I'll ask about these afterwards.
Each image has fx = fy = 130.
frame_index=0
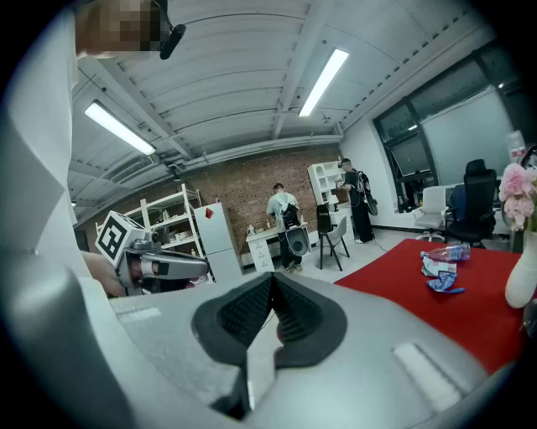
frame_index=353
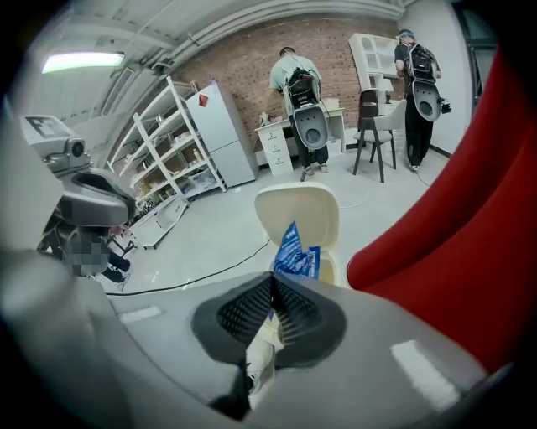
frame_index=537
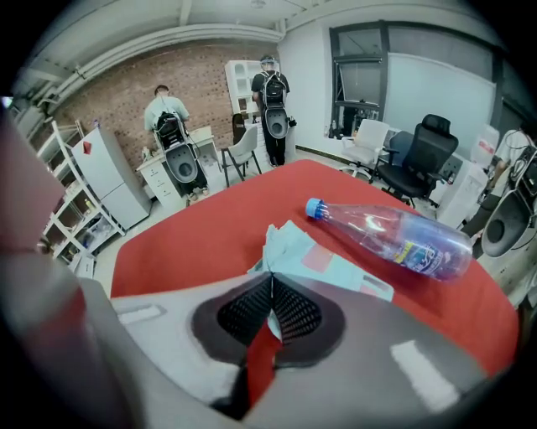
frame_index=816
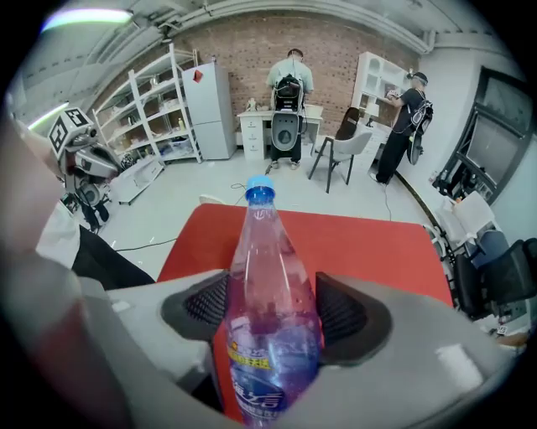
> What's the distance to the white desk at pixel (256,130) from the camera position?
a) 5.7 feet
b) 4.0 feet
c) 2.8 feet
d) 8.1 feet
a
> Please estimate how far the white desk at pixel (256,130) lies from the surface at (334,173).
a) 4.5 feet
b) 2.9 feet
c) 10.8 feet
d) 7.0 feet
a
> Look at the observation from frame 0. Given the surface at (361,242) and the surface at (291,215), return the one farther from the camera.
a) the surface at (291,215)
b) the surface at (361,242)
b
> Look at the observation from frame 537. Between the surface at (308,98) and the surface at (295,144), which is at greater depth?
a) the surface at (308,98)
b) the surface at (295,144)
b
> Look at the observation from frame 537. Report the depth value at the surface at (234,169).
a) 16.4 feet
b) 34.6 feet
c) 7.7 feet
c
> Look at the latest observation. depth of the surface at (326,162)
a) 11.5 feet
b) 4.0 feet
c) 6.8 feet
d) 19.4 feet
c
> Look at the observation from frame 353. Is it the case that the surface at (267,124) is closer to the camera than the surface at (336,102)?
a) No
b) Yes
a
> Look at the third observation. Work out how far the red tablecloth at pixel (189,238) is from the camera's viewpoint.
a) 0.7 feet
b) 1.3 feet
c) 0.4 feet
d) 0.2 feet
a
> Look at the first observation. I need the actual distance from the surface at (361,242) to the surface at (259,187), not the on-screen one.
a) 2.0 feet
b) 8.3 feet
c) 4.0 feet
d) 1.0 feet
b
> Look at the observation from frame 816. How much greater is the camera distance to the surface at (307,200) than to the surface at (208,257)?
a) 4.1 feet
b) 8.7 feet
a
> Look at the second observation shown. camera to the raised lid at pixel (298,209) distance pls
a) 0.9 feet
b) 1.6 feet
a
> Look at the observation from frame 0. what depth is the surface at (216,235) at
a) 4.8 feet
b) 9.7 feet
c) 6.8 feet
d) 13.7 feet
c
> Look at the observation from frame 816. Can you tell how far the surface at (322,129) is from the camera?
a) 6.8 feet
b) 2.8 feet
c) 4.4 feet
a
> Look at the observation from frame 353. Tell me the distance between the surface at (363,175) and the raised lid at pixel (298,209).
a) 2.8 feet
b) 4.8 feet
b
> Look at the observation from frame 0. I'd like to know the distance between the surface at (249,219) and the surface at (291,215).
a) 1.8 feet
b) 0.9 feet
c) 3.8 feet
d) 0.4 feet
c
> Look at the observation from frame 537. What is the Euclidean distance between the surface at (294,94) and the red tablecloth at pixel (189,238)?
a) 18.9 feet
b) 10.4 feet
b
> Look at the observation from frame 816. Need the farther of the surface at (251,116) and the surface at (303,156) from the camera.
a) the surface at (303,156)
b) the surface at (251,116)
a
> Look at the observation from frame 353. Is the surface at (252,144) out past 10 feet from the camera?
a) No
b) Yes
a
